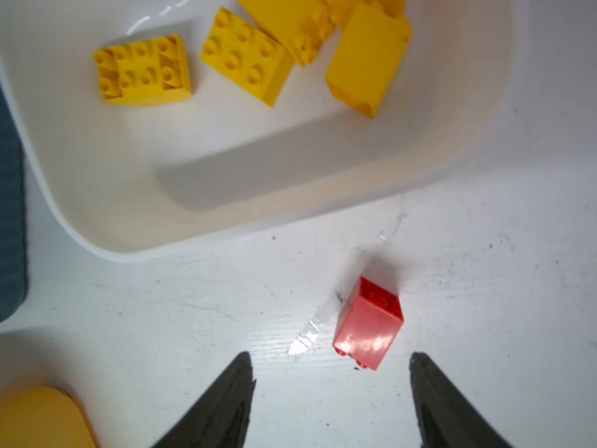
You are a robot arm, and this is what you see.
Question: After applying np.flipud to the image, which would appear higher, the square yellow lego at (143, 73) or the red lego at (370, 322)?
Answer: the red lego

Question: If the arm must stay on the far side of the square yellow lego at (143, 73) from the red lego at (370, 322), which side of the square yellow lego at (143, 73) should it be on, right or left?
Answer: left

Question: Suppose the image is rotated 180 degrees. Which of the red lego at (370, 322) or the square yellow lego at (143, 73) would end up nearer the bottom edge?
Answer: the square yellow lego

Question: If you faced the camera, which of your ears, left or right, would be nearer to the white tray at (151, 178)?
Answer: right

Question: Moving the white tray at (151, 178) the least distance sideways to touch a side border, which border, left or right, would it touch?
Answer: left

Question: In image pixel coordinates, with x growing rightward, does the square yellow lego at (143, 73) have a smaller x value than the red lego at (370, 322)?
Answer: yes

